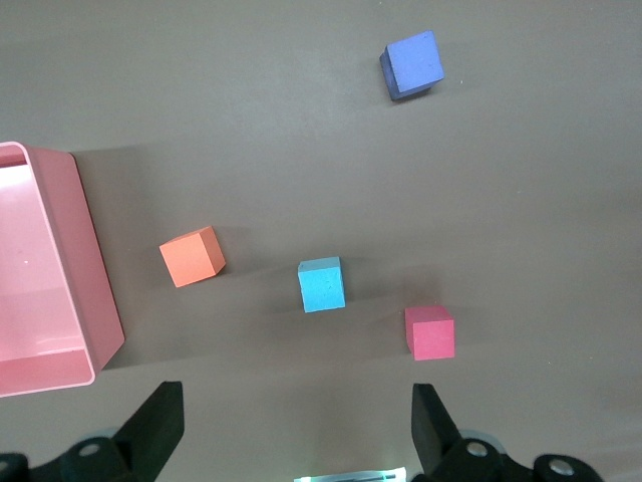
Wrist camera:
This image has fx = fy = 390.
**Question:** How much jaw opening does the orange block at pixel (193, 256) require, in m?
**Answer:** For the orange block at pixel (193, 256), the width is 0.075 meters.

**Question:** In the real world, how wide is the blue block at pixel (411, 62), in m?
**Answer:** The estimated width of the blue block at pixel (411, 62) is 0.071 meters.

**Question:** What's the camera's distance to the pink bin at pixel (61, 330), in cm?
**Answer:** The pink bin at pixel (61, 330) is at a depth of 61.0 centimeters.

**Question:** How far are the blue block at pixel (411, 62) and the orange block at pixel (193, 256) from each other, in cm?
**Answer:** The orange block at pixel (193, 256) lies at a distance from the blue block at pixel (411, 62) of about 37.6 centimeters.

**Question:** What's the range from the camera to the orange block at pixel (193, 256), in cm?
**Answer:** The range from the camera to the orange block at pixel (193, 256) is 52.7 centimeters.

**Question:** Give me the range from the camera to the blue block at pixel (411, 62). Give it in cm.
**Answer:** The blue block at pixel (411, 62) has a depth from the camera of 47.4 centimeters.

